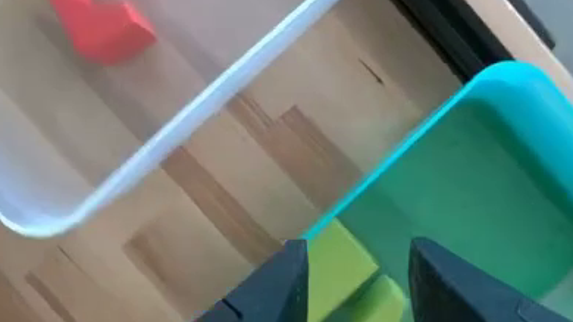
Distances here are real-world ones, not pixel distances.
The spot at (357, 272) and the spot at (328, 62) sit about 10.5 cm from each other.
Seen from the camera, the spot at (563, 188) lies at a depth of 22.5 cm.
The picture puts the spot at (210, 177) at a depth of 24.5 cm.
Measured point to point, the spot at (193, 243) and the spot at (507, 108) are 16.7 cm apart.
